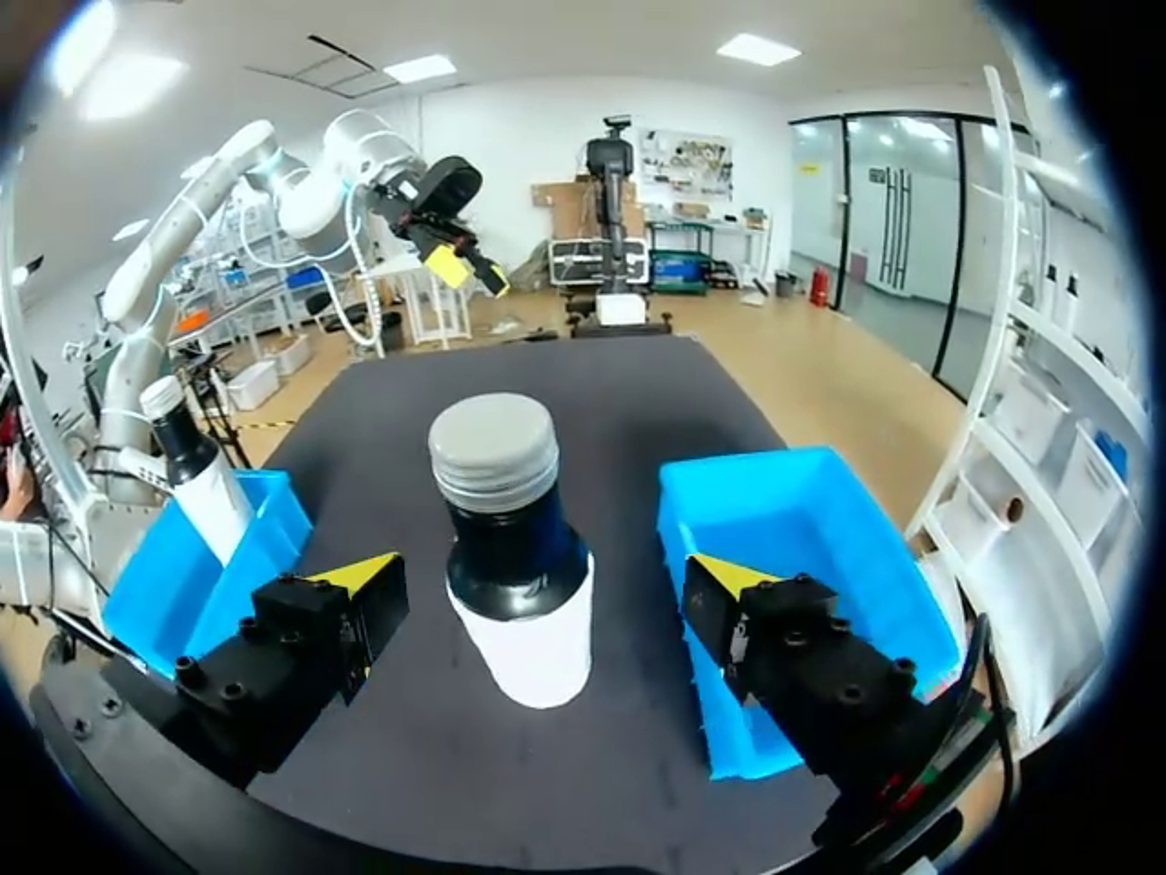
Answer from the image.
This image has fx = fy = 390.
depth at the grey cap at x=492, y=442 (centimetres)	11.1
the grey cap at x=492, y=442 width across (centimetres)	3.8
